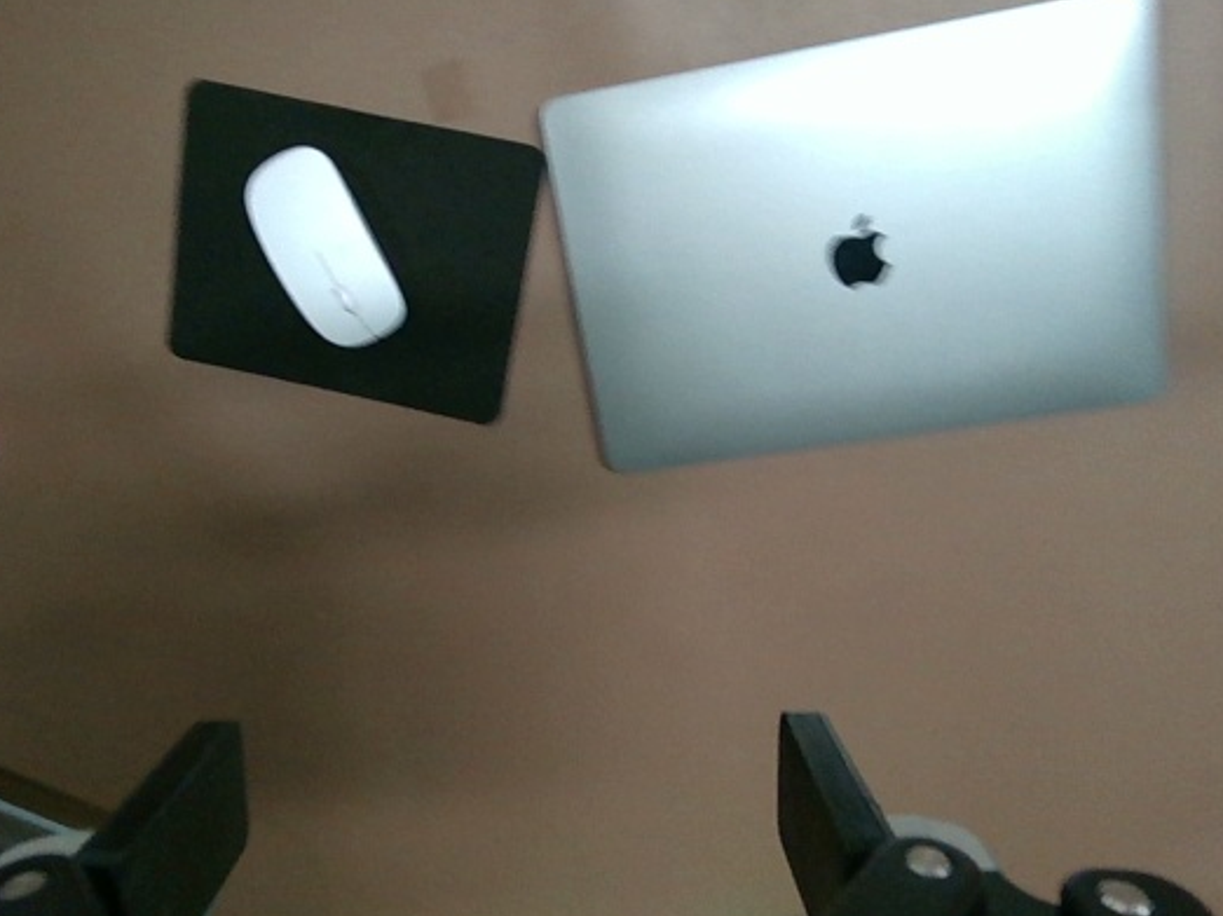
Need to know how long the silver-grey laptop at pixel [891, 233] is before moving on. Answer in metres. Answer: 0.305 m
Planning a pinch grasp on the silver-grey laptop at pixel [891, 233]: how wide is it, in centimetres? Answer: 21.0 cm
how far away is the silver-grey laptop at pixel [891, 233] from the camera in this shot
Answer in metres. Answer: 0.473 m
